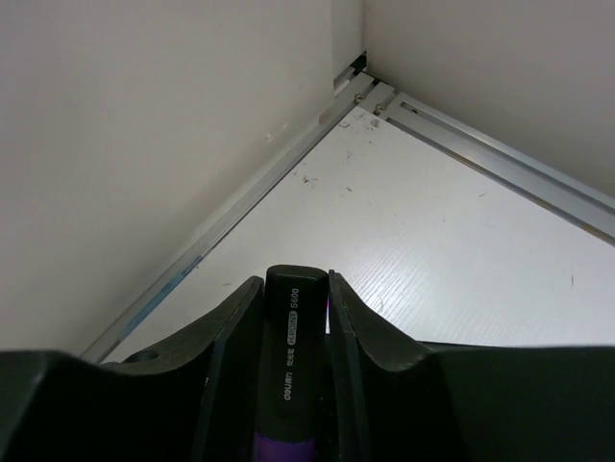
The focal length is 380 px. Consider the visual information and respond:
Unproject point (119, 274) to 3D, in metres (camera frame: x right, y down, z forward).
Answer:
(-0.163, 0.035, 0.324)

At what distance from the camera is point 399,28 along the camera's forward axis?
395 mm

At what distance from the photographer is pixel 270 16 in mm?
289

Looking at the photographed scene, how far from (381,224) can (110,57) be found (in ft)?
0.821

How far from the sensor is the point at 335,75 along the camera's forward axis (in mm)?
449

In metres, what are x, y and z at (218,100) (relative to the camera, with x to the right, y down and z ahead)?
(-0.072, -0.105, 0.299)

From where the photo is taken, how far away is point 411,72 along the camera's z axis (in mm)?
429

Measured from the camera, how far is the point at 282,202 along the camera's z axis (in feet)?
1.254

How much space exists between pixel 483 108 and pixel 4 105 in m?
0.404

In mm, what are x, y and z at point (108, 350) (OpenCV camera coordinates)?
(-179, 104, 334)

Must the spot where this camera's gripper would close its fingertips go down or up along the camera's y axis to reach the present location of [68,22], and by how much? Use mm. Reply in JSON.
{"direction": "up", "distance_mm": 125}

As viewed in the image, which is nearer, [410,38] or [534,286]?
[534,286]

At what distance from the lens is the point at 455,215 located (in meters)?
0.357

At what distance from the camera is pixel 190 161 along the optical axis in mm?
313

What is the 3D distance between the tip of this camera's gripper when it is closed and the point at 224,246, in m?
0.231

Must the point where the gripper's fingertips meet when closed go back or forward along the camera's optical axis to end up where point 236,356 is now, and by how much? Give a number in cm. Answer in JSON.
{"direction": "back", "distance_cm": 5.7}

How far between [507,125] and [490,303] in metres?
0.197

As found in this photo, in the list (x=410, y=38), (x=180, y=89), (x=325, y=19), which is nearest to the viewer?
(x=180, y=89)

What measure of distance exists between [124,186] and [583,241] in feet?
1.259

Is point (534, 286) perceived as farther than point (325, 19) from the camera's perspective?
No

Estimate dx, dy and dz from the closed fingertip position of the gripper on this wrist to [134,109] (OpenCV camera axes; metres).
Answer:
(-0.108, -0.100, 0.095)

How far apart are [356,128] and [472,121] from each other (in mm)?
132

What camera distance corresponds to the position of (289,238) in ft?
1.193

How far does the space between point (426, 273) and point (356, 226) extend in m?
0.076

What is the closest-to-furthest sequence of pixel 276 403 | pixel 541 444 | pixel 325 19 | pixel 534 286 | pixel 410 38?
pixel 541 444 → pixel 276 403 → pixel 534 286 → pixel 325 19 → pixel 410 38

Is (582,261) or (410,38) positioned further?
(410,38)

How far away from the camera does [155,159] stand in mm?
283
